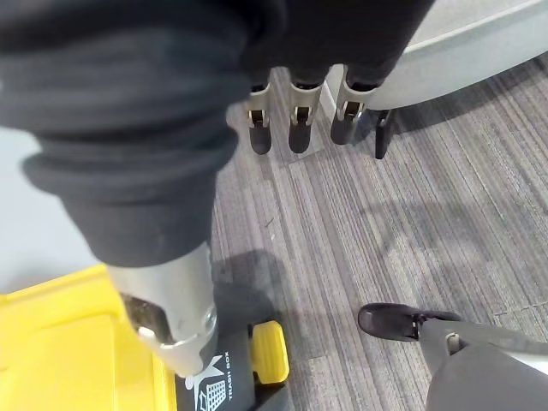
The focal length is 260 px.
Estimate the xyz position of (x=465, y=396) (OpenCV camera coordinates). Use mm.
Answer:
(166, 153, 214)

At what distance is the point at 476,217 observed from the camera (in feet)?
1.792

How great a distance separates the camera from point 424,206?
587 mm

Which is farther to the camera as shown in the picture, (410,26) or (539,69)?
(539,69)

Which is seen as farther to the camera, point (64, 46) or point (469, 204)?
point (469, 204)

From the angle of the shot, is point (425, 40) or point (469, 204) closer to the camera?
point (425, 40)

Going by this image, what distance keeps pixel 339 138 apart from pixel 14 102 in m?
0.162

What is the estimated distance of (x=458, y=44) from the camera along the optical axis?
0.322m

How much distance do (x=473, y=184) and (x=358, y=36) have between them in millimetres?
655

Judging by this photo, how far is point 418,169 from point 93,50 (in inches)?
27.27

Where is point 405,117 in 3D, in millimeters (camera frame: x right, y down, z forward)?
(347, -242, 655)

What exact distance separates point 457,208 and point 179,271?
661 millimetres

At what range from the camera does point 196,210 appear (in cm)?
6.2

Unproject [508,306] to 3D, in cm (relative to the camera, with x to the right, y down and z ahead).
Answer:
(45.7, 17.7, 48.8)

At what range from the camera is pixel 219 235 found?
77.4cm

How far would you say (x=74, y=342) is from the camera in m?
0.290

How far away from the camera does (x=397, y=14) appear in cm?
6.3

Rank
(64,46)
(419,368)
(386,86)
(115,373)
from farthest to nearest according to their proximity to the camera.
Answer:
1. (419,368)
2. (386,86)
3. (115,373)
4. (64,46)

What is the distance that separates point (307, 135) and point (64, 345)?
349mm

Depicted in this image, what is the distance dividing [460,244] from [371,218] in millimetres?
181

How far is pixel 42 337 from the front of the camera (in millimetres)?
309

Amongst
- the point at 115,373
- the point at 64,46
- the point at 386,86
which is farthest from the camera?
the point at 386,86

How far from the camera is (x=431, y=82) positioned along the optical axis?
1.247 ft
